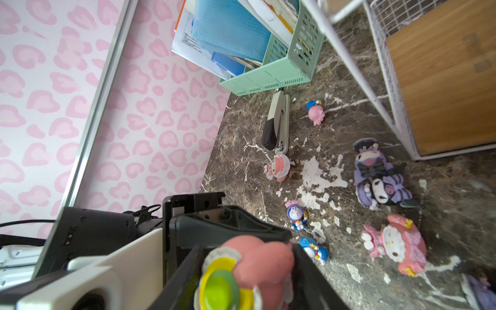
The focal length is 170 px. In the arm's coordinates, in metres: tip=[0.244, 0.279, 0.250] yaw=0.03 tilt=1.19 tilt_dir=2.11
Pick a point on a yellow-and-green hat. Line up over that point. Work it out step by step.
Yellow-and-green hat: pixel (221, 290)
Where the gripper would land: (247, 254)
Offset right in the picture ≈ 0.013 m, ignoring height (the point only appears left of the landing spot because of the viewpoint)
Offset up in the picture ≈ -0.011 m
Picture right, in the arm's axes = (cos(yaw), sin(yaw)) = (cos(0.03), sin(0.03)) = (1.000, 0.030)
Picture up, in the arm's axes = (-sin(yaw), cos(yaw)) = (-0.030, 1.000)
Move = offset right * picture right + offset up * picture up = 0.013 * (1.000, 0.030) + (-0.011) * (-0.030, 1.000) = (0.013, -0.011) m
Goal = tip + move = (0.244, 0.279) + (0.013, -0.011) = (0.257, 0.268) m
Distance to move = sqrt(0.013^2 + (-0.011)^2) = 0.017 m
Already lined up (within 0.02 m)? 0.017 < 0.02, so yes
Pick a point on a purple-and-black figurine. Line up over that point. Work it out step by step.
Purple-and-black figurine: pixel (367, 161)
Where the gripper would land: (247, 254)
Offset right in the picture ≈ 0.021 m
Offset up in the picture ≈ 0.111 m
Picture right, in the arm's axes = (cos(yaw), sin(yaw)) = (cos(0.03), sin(0.03)) = (1.000, 0.030)
Picture up, in the arm's axes = (-sin(yaw), cos(yaw)) = (-0.030, 1.000)
Move = offset right * picture right + offset up * picture up = 0.021 * (1.000, 0.030) + 0.111 * (-0.030, 1.000) = (0.018, 0.112) m
Goal = tip + move = (0.244, 0.279) + (0.018, 0.112) = (0.262, 0.391) m
Distance to move = sqrt(0.018^2 + 0.112^2) = 0.113 m
Already lined up (within 0.02 m)? 0.113 >= 0.02, so no
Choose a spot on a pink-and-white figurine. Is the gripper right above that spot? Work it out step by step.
Pink-and-white figurine: pixel (279, 167)
Where the gripper would land: (247, 254)
Offset right in the picture ≈ -0.132 m, ignoring height (the point only appears right of the landing spot because of the viewpoint)
Offset up in the picture ≈ 0.151 m
Picture right, in the arm's axes = (cos(yaw), sin(yaw)) = (cos(0.03), sin(0.03)) = (1.000, 0.030)
Picture up, in the arm's axes = (-sin(yaw), cos(yaw)) = (-0.030, 1.000)
Move = offset right * picture right + offset up * picture up = -0.132 * (1.000, 0.030) + 0.151 * (-0.030, 1.000) = (-0.137, 0.147) m
Goal = tip + move = (0.244, 0.279) + (-0.137, 0.147) = (0.107, 0.426) m
Distance to move = sqrt((-0.137)^2 + 0.147^2) = 0.201 m
Lined up (within 0.02 m)? 0.201 >= 0.02, so no
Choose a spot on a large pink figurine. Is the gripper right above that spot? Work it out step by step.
Large pink figurine: pixel (394, 244)
Where the gripper would land: (247, 254)
Offset right in the picture ≈ 0.021 m
Offset up in the picture ≈ 0.011 m
Picture right, in the arm's axes = (cos(yaw), sin(yaw)) = (cos(0.03), sin(0.03)) = (1.000, 0.030)
Picture up, in the arm's axes = (-sin(yaw), cos(yaw)) = (-0.030, 1.000)
Move = offset right * picture right + offset up * picture up = 0.021 * (1.000, 0.030) + 0.011 * (-0.030, 1.000) = (0.021, 0.012) m
Goal = tip + move = (0.244, 0.279) + (0.021, 0.012) = (0.265, 0.291) m
Distance to move = sqrt(0.021^2 + 0.012^2) = 0.024 m
Lined up (within 0.02 m)? 0.024 >= 0.02, so no
